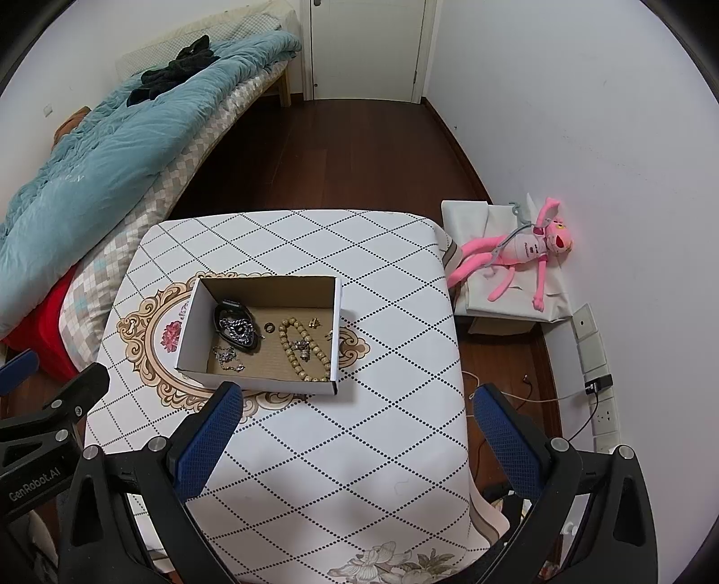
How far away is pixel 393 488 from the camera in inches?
10.35

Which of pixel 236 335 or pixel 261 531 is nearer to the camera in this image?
pixel 261 531

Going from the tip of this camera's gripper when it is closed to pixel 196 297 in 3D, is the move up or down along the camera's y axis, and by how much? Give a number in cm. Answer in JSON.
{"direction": "up", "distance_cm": 4.6}

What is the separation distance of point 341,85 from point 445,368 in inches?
88.05

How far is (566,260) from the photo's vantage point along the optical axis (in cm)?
63.3

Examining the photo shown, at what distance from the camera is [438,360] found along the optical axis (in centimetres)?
33.9

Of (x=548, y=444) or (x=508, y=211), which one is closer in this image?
(x=548, y=444)

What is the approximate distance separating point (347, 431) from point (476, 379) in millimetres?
606

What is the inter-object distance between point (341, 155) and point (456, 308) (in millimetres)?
1073

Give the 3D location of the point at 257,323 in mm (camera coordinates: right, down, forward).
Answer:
(-134, 24, 354)

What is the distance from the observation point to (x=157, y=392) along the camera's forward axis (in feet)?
0.971

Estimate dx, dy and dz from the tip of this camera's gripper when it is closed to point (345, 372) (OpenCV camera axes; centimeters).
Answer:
(-1.6, 4.5, 20.1)

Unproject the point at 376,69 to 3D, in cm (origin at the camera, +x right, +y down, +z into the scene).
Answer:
(14.4, -178.2, 153.0)

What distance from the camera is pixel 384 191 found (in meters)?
1.179

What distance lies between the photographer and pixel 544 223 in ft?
2.096

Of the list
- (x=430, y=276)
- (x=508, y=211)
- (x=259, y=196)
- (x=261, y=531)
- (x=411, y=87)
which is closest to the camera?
(x=261, y=531)

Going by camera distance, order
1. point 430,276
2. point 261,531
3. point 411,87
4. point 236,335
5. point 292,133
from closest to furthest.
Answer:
point 261,531 → point 236,335 → point 430,276 → point 292,133 → point 411,87

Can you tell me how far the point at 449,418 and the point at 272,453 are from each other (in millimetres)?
214

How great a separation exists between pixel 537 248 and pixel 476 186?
68.5 cm

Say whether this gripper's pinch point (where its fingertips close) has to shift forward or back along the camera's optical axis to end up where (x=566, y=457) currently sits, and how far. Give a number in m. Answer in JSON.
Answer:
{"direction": "back", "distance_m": 0.077}

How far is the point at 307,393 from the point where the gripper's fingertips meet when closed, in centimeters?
19.7

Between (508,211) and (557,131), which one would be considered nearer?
(557,131)

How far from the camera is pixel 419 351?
34.5cm

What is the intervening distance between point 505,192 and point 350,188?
67.5cm

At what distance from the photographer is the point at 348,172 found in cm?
123.5

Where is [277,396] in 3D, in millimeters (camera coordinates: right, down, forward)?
(-96, 110, 311)

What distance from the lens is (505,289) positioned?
701 mm
